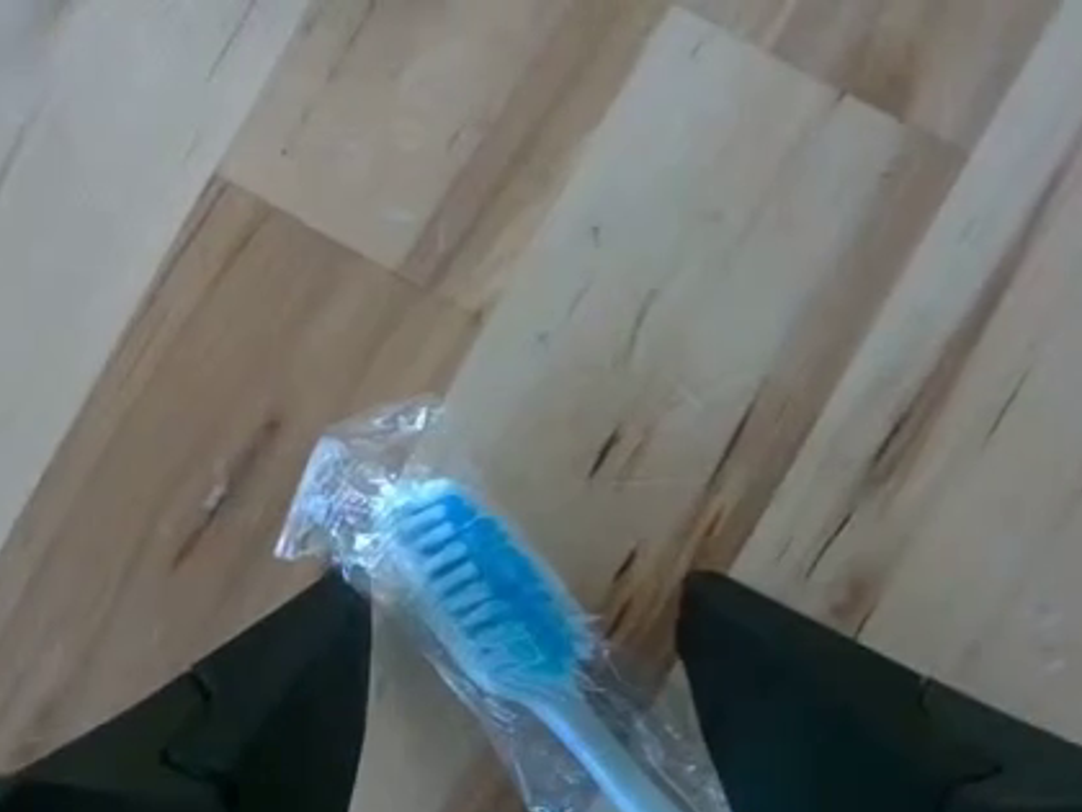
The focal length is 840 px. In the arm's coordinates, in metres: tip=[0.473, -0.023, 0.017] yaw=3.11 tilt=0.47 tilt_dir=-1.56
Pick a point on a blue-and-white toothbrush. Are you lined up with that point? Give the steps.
Blue-and-white toothbrush: pixel (501, 609)
Going straight down, the gripper lands at: (527, 615)
Offset right in the image ≈ -0.003 m
Offset up in the image ≈ 0.001 m
Image right, in the arm's axes = (cos(yaw), sin(yaw)) = (cos(3.11), sin(3.11)) = (-1.000, 0.032)
Image up, in the arm's axes = (-sin(yaw), cos(yaw)) = (-0.032, -1.000)
Move = offset right * image right + offset up * image up = -0.003 * (-1.000, 0.032) + 0.001 * (-0.032, -1.000) = (0.003, -0.001) m
Target = tip + move = (0.473, -0.023) + (0.003, -0.001) = (0.476, -0.024) m
Distance to move = sqrt(0.003^2 + (-0.001)^2) = 0.003 m
Lined up (within 0.02 m)? 0.003 < 0.02, so yes
